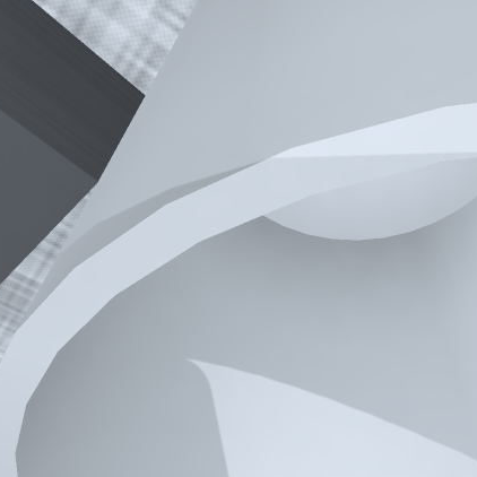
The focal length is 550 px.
1. Would you need to slide right to line up with the mug at column 363, row 282? Yes or no?
Yes
2. Suppose you drive the end effector forward by 0.9 cm. Would you still come up short of the mug at column 363, row 282? Yes or no?
Yes
3. How far is the surface at column 242, row 226 from where the fingertips are (centimeters)? Digits only.
3.7
